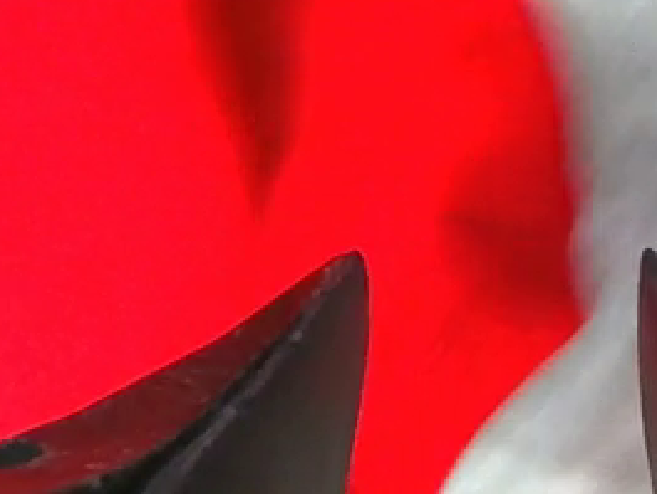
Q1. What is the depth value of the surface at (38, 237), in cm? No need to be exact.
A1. 19 centimeters

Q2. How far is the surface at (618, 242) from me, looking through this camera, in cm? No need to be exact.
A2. 18 centimeters

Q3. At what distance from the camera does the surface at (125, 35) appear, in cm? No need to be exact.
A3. 17 centimeters

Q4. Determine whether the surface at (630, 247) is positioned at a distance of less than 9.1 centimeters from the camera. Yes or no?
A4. no

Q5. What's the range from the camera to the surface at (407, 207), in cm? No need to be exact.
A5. 18 centimeters

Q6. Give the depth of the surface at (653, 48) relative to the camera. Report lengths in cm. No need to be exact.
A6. 16 centimeters

